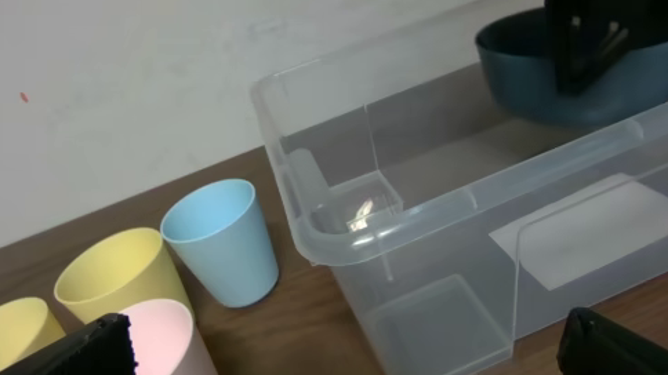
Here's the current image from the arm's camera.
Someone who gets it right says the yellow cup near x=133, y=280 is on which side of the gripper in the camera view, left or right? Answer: left
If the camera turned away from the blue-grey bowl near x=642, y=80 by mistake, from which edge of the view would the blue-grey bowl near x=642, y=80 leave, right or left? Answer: right
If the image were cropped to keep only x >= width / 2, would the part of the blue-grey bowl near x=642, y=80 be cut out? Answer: no
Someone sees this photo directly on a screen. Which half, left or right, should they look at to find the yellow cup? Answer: left
